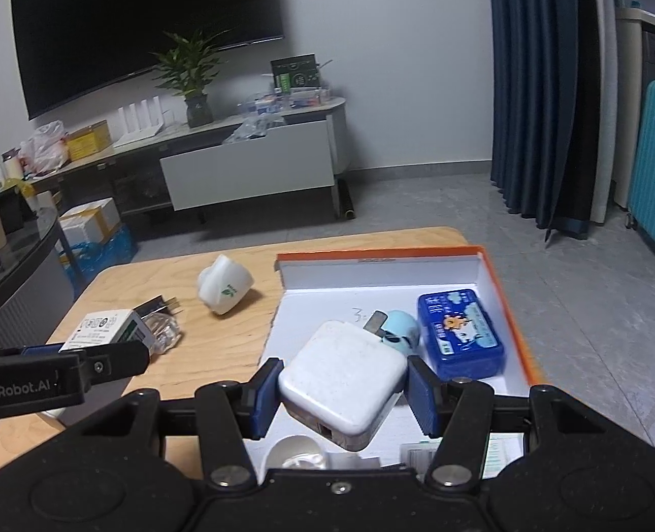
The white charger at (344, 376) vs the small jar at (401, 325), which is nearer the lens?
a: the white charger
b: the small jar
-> a
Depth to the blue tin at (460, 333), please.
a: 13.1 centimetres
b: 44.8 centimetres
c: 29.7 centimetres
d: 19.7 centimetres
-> c
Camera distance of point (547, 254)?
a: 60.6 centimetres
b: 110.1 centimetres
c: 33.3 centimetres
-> b
